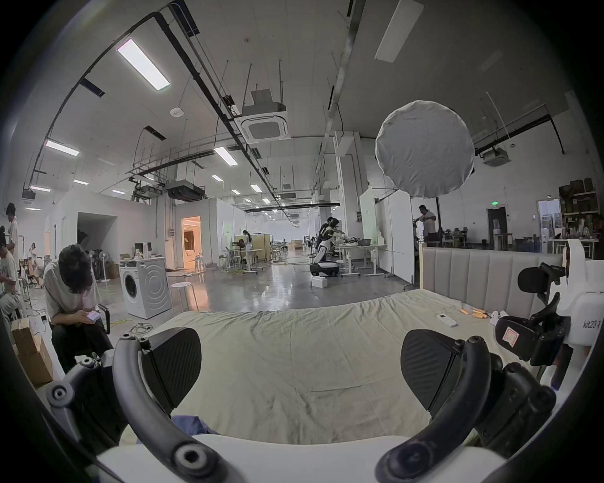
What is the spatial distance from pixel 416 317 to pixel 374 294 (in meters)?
2.015

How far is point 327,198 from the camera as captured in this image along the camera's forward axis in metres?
7.728

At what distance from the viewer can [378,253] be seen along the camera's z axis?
14.967ft

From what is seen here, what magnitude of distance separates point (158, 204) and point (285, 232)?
19.407ft

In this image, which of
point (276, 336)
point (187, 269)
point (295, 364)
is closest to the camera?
point (295, 364)

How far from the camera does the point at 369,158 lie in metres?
6.463

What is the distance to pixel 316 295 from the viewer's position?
302.7cm

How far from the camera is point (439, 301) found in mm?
948

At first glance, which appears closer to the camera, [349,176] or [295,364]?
[295,364]

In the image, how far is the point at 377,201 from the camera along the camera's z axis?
172.43 inches

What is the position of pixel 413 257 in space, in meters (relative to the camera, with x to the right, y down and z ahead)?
(1.888, 0.252, 2.664)

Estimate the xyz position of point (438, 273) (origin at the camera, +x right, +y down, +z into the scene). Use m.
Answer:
(1.001, 0.228, 1.064)

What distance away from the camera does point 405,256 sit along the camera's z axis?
3005 millimetres

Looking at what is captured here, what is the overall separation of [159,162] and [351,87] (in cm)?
772.8

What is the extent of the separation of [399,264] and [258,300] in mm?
2826

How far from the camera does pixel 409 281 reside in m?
2.808

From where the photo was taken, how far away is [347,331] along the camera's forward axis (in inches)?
32.76

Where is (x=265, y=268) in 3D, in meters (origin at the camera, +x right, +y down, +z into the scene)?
(-1.316, 0.934, 6.261)

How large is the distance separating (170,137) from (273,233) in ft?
19.318

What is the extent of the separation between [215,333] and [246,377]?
44.1 cm

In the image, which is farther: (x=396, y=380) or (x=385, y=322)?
(x=385, y=322)

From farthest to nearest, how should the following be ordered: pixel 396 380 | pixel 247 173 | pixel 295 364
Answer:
1. pixel 247 173
2. pixel 295 364
3. pixel 396 380

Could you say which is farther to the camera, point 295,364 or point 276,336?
point 276,336
